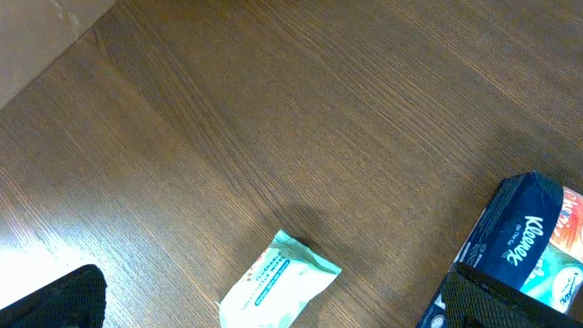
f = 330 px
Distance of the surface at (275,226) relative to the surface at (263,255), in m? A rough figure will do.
0.05 metres.
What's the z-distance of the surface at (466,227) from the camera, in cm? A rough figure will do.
32 centimetres.
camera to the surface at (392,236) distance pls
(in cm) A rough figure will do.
33 centimetres.
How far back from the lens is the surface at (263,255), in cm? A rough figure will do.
30 centimetres.
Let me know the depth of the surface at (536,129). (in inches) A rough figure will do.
13 inches.
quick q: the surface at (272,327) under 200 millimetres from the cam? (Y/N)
N.
